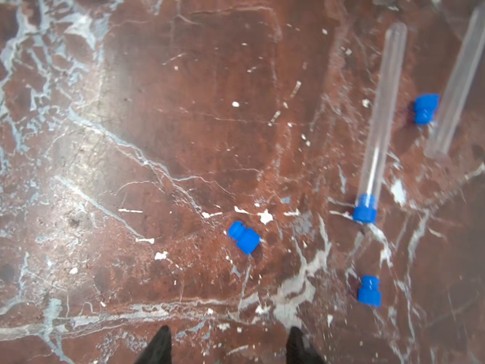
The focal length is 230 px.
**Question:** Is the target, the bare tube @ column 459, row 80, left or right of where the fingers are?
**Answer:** right

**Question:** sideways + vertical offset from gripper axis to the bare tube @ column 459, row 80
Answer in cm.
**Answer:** right by 22 centimetres, up by 9 centimetres

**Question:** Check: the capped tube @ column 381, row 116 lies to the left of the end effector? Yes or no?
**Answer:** no

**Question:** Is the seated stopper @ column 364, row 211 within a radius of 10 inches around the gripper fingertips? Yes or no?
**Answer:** yes

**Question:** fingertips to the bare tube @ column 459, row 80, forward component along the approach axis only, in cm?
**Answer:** approx. 18 centimetres

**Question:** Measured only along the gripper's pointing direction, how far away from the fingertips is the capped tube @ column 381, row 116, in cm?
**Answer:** approx. 15 centimetres

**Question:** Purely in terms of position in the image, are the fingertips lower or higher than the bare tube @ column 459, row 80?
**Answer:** lower

